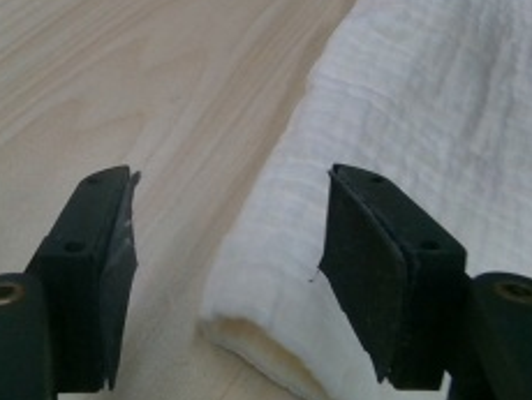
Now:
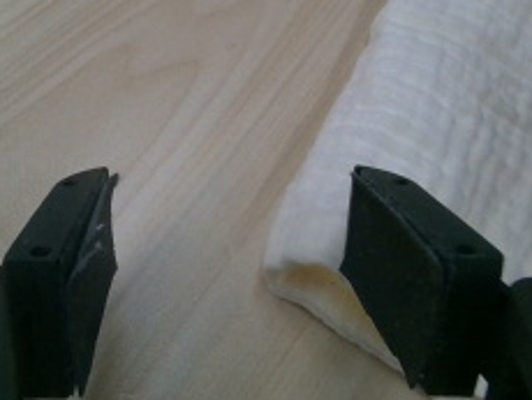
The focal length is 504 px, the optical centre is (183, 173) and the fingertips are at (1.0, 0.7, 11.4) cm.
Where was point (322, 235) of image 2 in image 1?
[248, 290]
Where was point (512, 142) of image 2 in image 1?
[434, 188]
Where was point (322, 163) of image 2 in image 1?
[254, 215]
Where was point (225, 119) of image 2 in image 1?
[168, 171]
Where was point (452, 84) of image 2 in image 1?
[377, 135]
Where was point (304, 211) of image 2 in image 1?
[235, 264]
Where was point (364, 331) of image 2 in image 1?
[293, 375]
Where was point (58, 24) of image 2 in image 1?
[9, 80]
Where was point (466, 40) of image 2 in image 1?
[391, 92]
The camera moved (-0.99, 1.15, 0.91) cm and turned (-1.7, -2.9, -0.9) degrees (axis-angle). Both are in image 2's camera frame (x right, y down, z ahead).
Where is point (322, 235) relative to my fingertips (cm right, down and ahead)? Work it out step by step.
In image 1: (248, 290)
Lens distortion: small
With the camera's turn undone = (248, 290) rotated by (1.7, 2.9, 0.9) degrees = (272, 276)
Parallax in x = 272 - 322 = -50 px
Pixels from centre = 272 - 183 = 89 px
Depth = (focal length * move right - pixels from centre * move ahead) / parallax = (504 * (-0.99) - 89 * 0.91) / (-50) = (-498.96 - 80.99) / (-50) = -579.95 / (-50) = 11.6 cm
Right of the camera = (x - centre x) * depth / focal length = (322 - 183) * 11.6 / 504 = 3.2 cm
Down from the camera = (y - centre y) * depth / focal length = (235 - 173) * 11.6 / 504 = 1.4 cm
Offset = (right, down, depth) - fingertips = (3.2, 1.4, 11.6) - (1.0, 0.7, 11.4) = (2.2, 0.7, 0.2) cm
Would the fingertips close on that exact spot? maybe
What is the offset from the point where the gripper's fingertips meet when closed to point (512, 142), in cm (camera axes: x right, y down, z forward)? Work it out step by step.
In image 1: (434, 188)
Lens distortion: small
With the camera's turn undone = (434, 188) rotated by (1.7, 2.9, 0.9) degrees = (466, 177)
Parallax in x = 466 - 512 = -46 px
Pixels from centre = 466 - 183 = 283 px
Depth = (focal length * move right - pixels from centre * move ahead) / parallax = (504 * (-0.99) - 283 * 0.91) / (-46) = (-498.96 - 257.53) / (-46) = -756.49 / (-46) = 16.4 cm
Right of the camera = (x - centre x) * depth / focal length = (512 - 183) * 16.4 / 504 = 10.7 cm
Down from the camera = (y - centre y) * depth / focal length = (142 - 173) * 16.4 / 504 = -1.0 cm
Offset = (right, down, depth) - fingertips = (10.7, -1.0, 16.4) - (1.0, 0.7, 11.4) = (9.7, -1.7, 5.0) cm
Would the fingertips close on that exact spot? no
